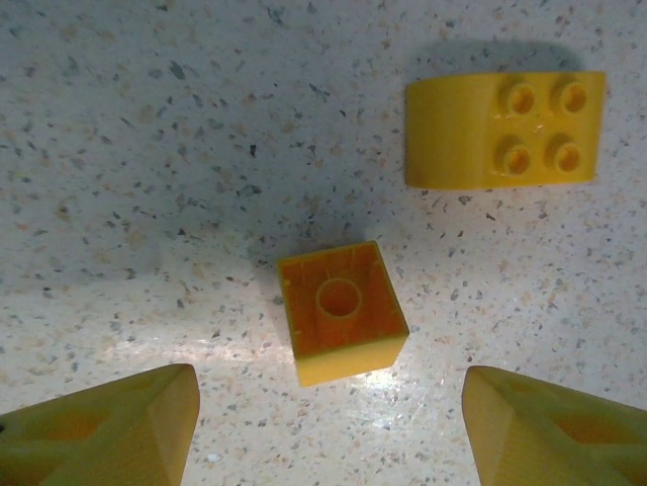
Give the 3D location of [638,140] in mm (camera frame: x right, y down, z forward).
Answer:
(113, -37, 140)

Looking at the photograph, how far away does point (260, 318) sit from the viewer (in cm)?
12.9

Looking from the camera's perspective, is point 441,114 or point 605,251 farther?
point 605,251

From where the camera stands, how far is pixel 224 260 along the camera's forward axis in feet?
0.403

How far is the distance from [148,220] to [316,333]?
0.060 m

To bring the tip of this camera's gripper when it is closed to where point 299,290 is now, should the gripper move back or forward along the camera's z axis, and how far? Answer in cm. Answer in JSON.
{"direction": "forward", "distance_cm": 2.3}

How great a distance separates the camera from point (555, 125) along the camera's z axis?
0.112m

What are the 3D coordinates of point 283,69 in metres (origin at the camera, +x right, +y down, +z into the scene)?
(-0.012, -0.050, 0.113)

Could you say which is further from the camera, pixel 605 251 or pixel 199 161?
pixel 605 251

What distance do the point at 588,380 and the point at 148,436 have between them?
0.170 meters

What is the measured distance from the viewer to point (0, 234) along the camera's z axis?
11.0 centimetres

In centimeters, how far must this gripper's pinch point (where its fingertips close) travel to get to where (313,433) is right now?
6.2

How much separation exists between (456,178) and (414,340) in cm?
6.1

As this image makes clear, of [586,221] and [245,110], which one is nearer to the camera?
[245,110]

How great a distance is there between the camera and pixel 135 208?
0.115 m

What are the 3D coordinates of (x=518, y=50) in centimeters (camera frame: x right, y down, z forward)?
(6.2, -6.1, 12.4)

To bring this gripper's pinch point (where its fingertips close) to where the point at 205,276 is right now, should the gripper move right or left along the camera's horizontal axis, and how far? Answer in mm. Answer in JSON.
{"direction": "left", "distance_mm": 38}

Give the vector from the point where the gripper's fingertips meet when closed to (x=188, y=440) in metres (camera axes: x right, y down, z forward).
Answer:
(-0.032, 0.011, -0.004)

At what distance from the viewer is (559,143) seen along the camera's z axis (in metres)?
0.111

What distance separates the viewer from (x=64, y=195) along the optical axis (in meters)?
0.111

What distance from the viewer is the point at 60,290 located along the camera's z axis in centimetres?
11.6

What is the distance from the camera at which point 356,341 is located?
10.6 cm

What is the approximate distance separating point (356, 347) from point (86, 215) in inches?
3.36

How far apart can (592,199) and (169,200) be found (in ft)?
0.479

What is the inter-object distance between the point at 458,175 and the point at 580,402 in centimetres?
6.5
